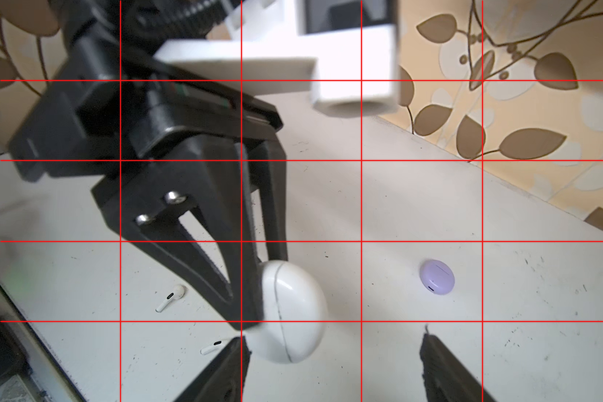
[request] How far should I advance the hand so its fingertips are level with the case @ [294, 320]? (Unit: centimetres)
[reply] To be level with the case @ [294, 320], the gripper must still advance 1.9 cm.
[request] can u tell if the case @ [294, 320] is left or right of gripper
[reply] Relative to the gripper, the case @ [294, 320] is on the left.
